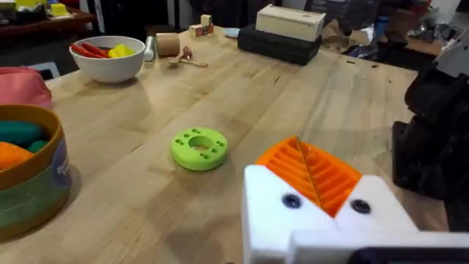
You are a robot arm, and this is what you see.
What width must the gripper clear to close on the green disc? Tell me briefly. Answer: Around 83 mm across.
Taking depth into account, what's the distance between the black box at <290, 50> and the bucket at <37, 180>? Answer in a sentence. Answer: My estimate is 688 mm.
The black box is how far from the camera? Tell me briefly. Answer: Estimated at 775 mm.
